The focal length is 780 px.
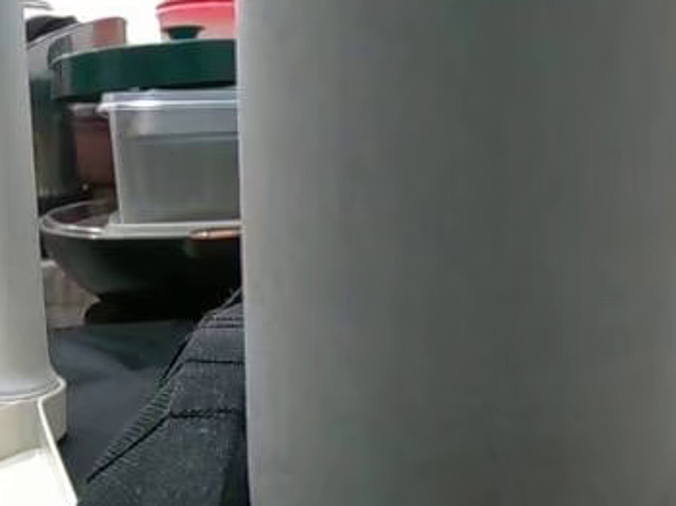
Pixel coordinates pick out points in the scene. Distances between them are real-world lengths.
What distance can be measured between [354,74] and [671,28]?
0.025 metres

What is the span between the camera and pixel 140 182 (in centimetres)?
82.1

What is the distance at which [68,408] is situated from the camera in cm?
58.9

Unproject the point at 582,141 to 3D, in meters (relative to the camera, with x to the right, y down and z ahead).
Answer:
(0.018, -0.008, 0.057)

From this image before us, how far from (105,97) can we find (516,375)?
0.807 meters

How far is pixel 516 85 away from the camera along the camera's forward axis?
57 millimetres

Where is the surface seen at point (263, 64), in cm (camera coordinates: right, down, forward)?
(-0.6, -1.5, 6.1)

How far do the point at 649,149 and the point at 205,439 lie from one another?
0.043 meters

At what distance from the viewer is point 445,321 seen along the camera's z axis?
0.055 meters

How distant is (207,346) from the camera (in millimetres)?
78

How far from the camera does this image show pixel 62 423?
53.8 cm

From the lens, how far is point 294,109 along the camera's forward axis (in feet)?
0.195

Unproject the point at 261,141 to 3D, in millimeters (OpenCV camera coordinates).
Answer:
(-6, -9, 61)

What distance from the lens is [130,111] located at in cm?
79.2

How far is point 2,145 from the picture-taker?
49.7 cm
